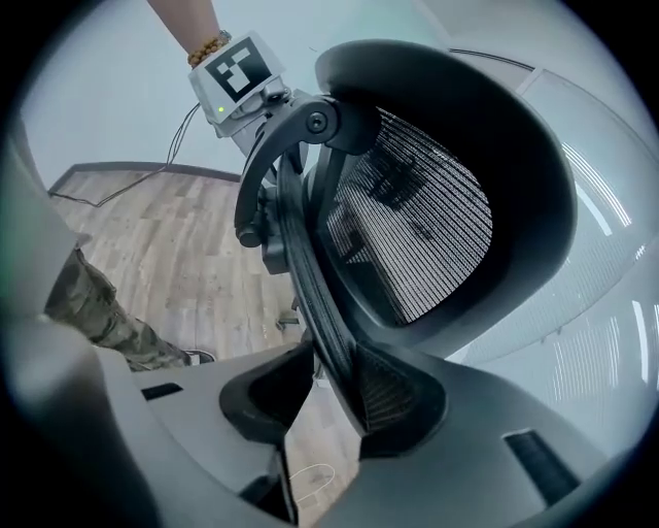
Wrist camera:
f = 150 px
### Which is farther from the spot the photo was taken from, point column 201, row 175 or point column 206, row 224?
point column 201, row 175

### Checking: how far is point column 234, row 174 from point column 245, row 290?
1328 mm

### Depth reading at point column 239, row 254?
1031 mm

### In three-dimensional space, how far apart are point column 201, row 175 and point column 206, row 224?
758 mm

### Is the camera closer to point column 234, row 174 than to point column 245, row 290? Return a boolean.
false

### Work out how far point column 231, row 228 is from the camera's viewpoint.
1105 mm

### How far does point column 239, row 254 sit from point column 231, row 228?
263 mm

